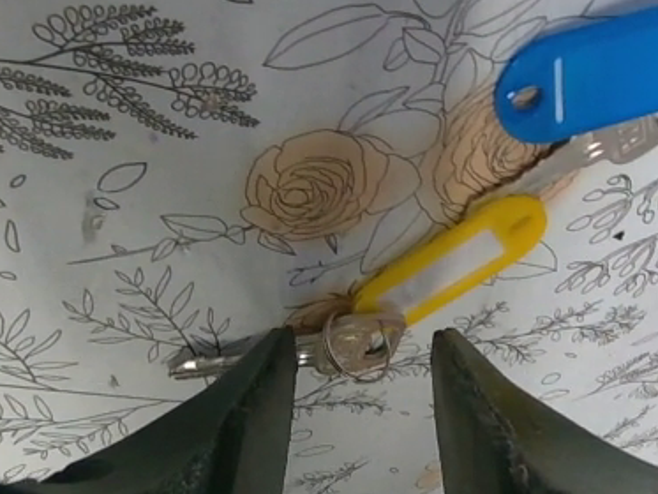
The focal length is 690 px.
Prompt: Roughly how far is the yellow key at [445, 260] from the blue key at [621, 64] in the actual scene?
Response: 5.4 cm.

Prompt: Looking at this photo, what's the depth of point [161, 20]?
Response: 9.9 cm.

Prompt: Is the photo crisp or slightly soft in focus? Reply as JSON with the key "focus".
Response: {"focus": "slightly soft"}

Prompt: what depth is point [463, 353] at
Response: 12.1 cm.

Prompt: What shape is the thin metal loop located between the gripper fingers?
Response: A round ring

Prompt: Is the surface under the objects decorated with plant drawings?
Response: Yes, it is

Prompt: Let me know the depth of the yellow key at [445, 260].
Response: 15.1 cm.

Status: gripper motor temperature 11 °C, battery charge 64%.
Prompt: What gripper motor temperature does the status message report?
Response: The gripper motor temperature is 11 °C.

